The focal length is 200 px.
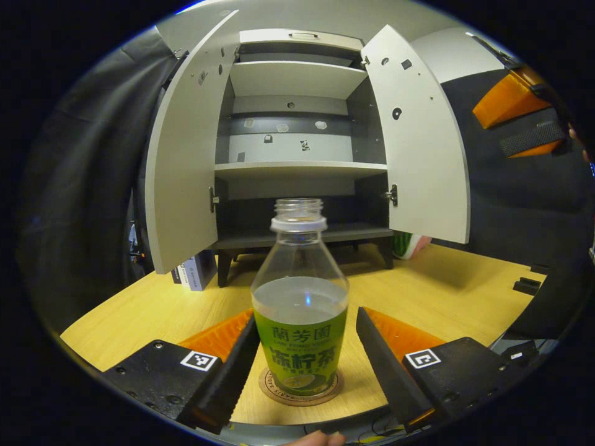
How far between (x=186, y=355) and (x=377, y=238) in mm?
543

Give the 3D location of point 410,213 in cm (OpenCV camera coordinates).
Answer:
(26.8, -2.7, 41.6)

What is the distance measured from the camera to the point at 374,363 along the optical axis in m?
0.083

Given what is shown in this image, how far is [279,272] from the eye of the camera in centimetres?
11.9

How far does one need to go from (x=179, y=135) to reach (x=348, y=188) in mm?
625

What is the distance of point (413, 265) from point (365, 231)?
229 mm

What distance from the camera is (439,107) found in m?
0.252

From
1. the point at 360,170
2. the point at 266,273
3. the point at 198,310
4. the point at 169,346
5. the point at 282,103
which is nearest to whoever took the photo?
the point at 169,346

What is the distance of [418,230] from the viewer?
1.287 feet

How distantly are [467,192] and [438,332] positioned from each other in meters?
0.287

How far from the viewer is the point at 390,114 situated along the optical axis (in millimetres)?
420

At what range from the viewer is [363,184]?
2.125 ft

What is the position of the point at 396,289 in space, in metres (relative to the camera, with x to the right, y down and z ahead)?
(0.236, 0.182, 0.408)

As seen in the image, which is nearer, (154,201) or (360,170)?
(154,201)

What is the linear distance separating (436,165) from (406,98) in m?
0.218

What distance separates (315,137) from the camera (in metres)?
0.715

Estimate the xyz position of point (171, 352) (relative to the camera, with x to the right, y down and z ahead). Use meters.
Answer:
(-0.065, 0.073, 0.063)

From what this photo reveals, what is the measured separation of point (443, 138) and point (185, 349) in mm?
478

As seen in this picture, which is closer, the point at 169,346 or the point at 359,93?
the point at 169,346

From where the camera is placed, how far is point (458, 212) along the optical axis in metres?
0.277

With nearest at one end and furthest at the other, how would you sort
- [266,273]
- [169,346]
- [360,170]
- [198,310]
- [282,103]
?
[169,346]
[266,273]
[198,310]
[360,170]
[282,103]

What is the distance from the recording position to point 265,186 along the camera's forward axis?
2.239 feet

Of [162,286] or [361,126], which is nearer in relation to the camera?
[162,286]
